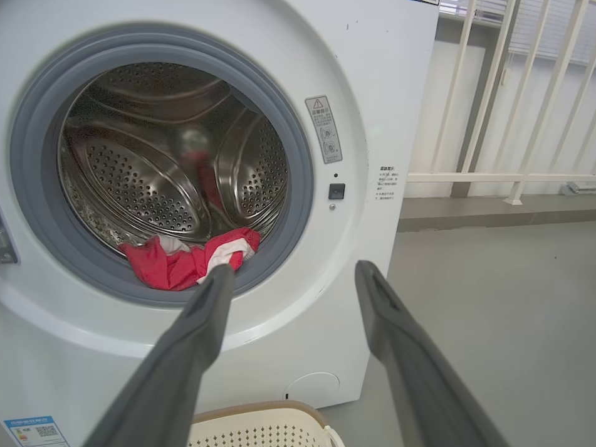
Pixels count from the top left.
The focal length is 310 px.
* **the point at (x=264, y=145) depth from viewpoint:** 27 in
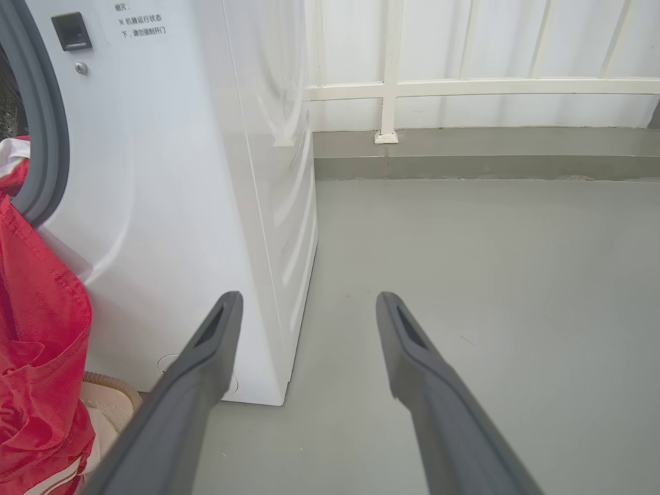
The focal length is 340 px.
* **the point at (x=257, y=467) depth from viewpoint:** 15 in
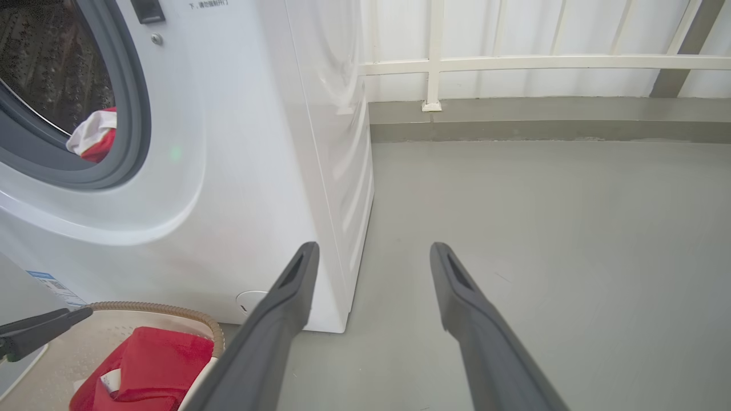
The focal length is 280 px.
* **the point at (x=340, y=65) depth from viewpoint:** 15 in
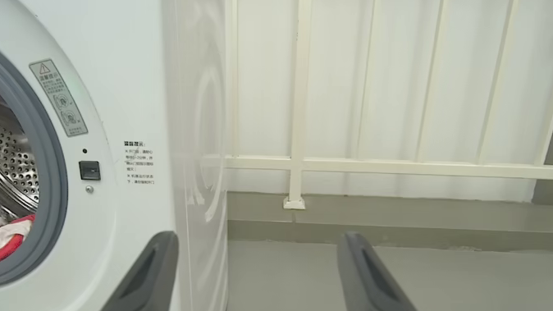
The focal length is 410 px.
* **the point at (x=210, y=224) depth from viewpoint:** 25 in
